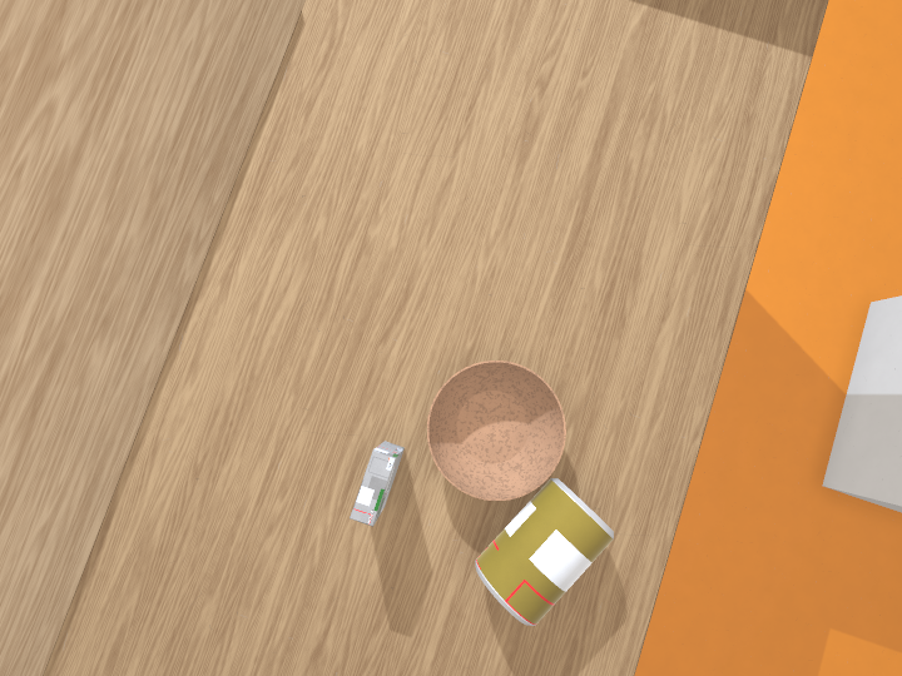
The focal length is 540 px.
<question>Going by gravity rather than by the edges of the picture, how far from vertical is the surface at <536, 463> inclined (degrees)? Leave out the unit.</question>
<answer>35</answer>
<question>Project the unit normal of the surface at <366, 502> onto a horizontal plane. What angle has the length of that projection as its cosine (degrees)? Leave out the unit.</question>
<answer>90</answer>
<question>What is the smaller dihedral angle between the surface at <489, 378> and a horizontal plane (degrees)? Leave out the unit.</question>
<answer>50</answer>
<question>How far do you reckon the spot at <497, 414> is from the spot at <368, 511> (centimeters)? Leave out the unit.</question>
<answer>16</answer>
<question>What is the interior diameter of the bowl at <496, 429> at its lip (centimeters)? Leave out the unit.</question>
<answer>12</answer>
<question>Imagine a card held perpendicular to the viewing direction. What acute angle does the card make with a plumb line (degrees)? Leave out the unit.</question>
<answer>84</answer>
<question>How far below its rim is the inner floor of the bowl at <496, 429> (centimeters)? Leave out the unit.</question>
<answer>4</answer>
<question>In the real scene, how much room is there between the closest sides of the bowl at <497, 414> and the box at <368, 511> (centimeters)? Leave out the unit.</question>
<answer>3</answer>
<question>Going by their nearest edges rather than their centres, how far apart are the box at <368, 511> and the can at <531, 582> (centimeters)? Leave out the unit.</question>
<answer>10</answer>
